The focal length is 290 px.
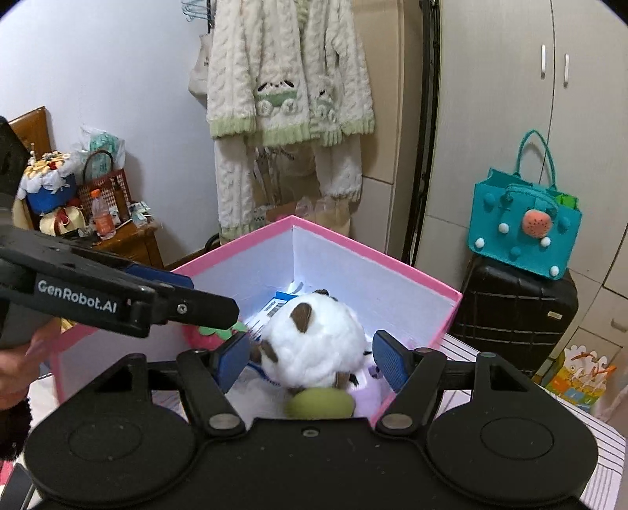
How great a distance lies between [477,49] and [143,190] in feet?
4.61

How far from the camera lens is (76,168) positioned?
29.69 inches

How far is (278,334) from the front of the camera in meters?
0.21

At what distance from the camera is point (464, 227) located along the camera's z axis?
857 mm

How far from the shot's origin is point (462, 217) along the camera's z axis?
845 mm

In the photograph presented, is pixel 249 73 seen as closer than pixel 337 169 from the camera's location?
Yes

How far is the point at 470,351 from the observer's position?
0.979 feet

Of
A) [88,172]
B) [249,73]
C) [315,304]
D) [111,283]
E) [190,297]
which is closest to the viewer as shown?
[111,283]

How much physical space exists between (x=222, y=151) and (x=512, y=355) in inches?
41.32

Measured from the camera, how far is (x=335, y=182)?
3.635 feet

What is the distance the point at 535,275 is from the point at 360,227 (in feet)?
2.60

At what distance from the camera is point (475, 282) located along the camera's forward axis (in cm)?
69.6

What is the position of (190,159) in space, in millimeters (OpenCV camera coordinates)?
(-572, -541, 1251)

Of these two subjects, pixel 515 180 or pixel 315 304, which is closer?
pixel 315 304

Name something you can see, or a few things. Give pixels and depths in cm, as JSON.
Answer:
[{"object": "green ball", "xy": [316, 403], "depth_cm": 20.1}, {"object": "red strawberry plush", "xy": [207, 335], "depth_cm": 25.7}, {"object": "pink-rimmed white box", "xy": [376, 259], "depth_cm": 26.7}, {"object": "pale purple toy", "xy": [368, 389], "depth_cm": 22.9}, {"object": "teal bag", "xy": [525, 224], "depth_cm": 54.0}]

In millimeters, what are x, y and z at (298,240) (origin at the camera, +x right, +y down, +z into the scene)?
(-13, -36, 340)

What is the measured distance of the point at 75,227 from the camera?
787mm

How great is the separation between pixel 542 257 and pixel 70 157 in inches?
59.27
